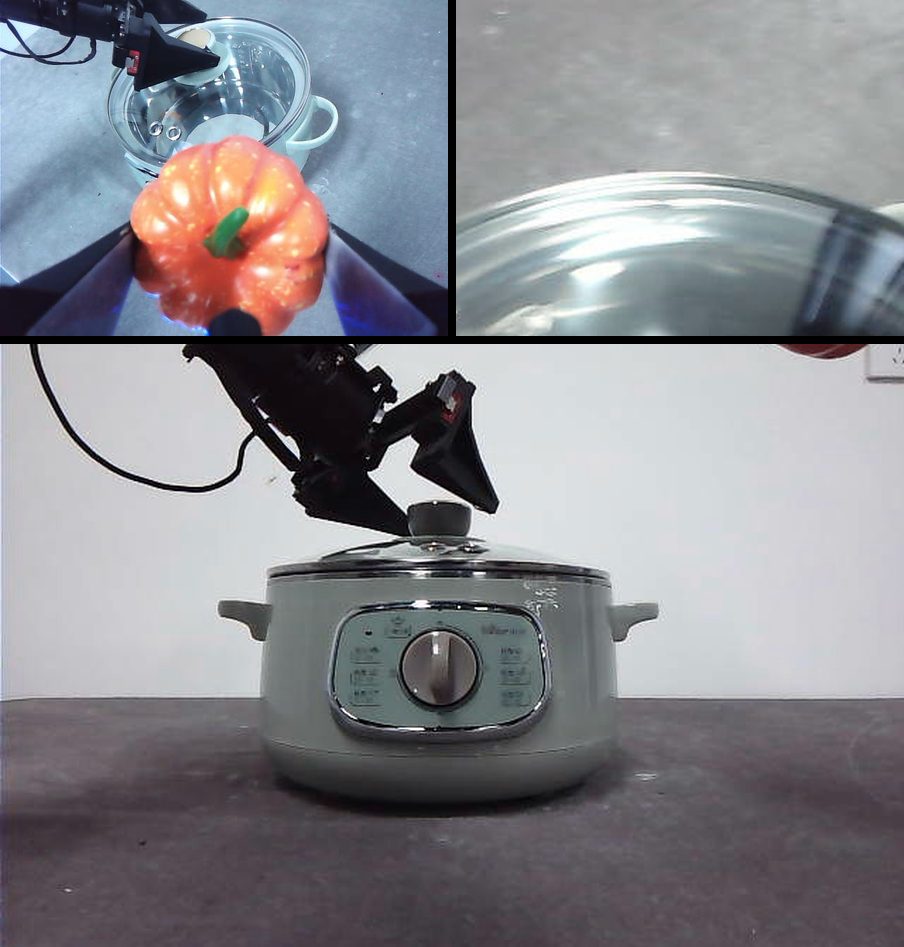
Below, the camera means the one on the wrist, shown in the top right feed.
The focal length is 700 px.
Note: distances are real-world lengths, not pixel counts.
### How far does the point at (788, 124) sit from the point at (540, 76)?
About 168 millimeters.

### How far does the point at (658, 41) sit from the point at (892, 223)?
About 322 millimeters.

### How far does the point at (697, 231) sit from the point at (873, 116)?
About 286 millimeters.

